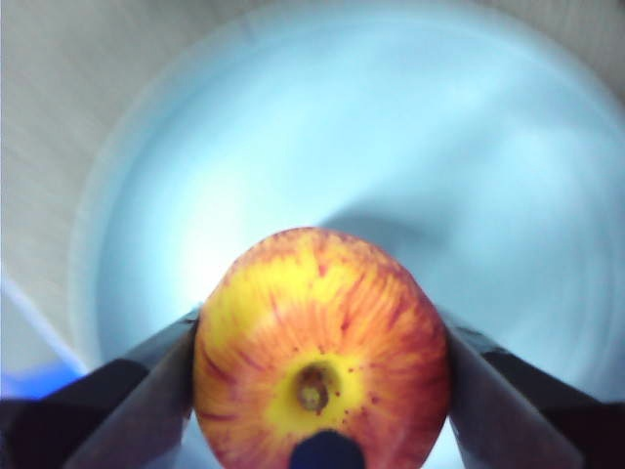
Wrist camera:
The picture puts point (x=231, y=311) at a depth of 3.9 inches.
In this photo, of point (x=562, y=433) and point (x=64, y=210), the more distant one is point (x=64, y=210).
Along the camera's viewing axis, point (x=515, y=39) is 6.5 inches out.
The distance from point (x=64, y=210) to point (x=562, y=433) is 7.6 inches.
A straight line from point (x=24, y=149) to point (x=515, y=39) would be 8.1 inches long.
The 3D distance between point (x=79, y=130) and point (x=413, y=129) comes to 5.5 inches.
